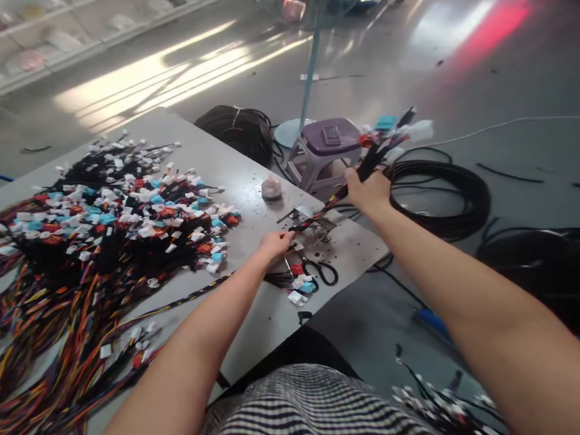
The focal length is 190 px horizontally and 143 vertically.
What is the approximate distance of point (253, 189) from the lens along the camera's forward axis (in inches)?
25.08

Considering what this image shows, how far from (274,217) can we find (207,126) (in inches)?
61.40

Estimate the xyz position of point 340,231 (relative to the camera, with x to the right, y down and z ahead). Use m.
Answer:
(0.144, 0.056, 0.597)

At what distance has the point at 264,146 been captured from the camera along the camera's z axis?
1359 millimetres

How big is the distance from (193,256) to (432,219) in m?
1.618

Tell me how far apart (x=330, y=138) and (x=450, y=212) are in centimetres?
109.1

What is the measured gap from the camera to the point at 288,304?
19.53 inches

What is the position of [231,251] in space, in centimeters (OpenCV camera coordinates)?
(-17.4, 13.3, 54.6)

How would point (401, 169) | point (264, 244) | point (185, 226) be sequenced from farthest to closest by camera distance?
point (401, 169), point (185, 226), point (264, 244)

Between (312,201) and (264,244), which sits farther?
(312,201)

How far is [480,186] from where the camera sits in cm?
156.4

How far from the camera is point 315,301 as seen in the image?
1.677ft

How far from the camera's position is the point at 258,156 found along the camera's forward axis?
1.425 m

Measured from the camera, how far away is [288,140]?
1.562m

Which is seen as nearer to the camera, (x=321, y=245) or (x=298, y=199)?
(x=321, y=245)

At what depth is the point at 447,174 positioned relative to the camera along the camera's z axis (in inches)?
63.24

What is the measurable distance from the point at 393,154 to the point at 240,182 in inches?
17.45

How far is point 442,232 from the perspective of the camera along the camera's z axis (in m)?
1.521

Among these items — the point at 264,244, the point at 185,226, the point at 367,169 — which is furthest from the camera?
the point at 185,226

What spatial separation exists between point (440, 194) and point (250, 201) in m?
1.493

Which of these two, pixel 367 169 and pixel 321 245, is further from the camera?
pixel 321 245

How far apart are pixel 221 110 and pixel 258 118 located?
34.4 cm

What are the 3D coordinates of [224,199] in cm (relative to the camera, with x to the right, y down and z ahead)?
(-22.7, -8.2, 62.9)
